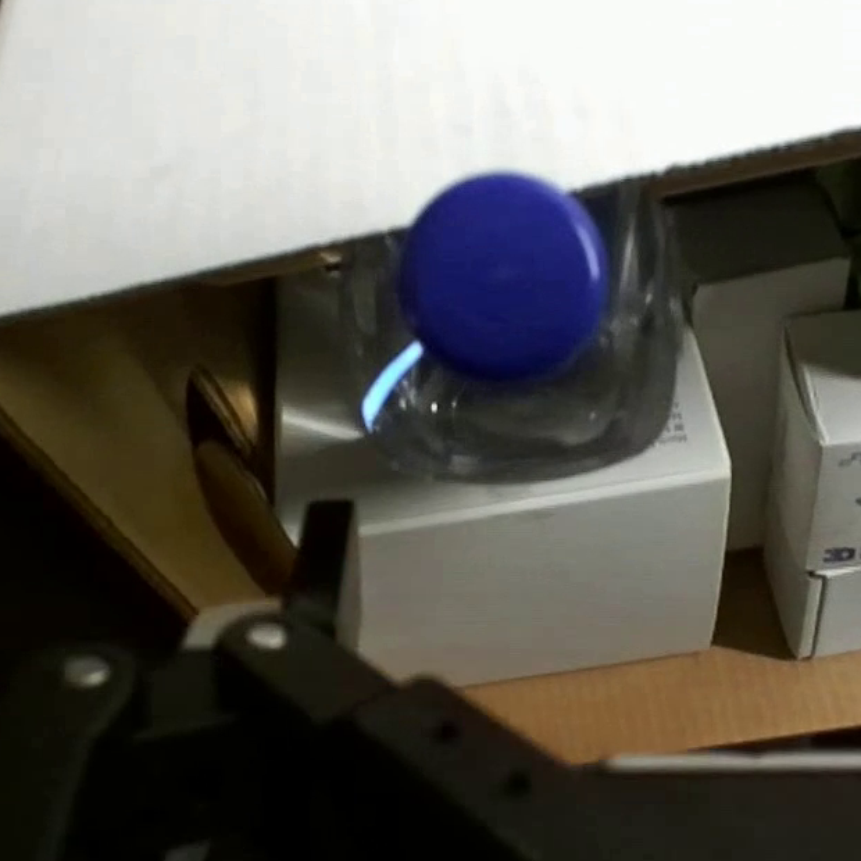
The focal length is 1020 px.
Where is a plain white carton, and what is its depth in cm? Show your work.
Pixel: (532, 578)
Edge pixels: (276, 470), (726, 509)
Size in the image = √((726 - 276)² + (509 - 470)²) = 452 px
Physical size ≈ 14.6 cm
Depth = focal length × physical size / size in the image = 1020 × 14.6 / 452 = 32.9 cm
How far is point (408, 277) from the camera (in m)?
0.141
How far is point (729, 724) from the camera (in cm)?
42.1
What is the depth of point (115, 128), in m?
0.194
